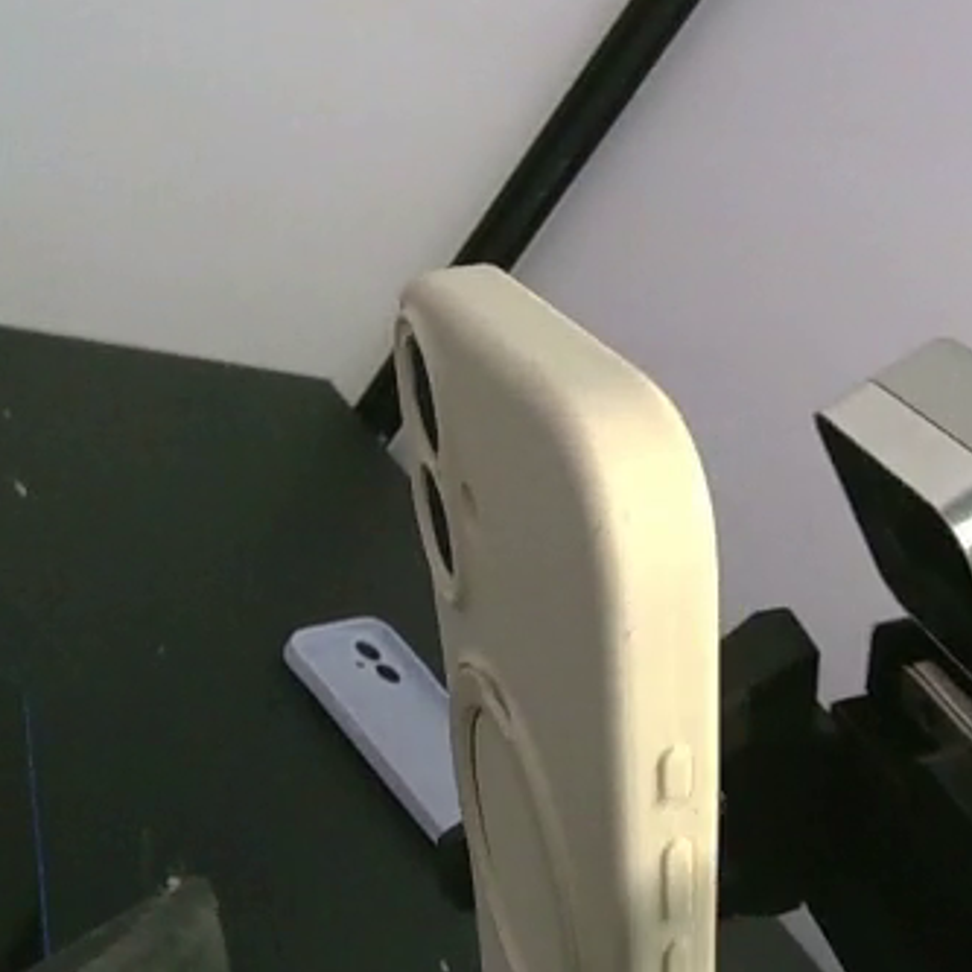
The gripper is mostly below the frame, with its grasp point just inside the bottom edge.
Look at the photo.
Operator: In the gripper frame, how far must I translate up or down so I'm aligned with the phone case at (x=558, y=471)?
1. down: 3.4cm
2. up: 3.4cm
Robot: 2
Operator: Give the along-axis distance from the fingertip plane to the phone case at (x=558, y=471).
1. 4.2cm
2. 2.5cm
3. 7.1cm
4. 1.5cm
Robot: 2
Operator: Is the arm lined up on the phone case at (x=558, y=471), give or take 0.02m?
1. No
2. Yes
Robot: 1
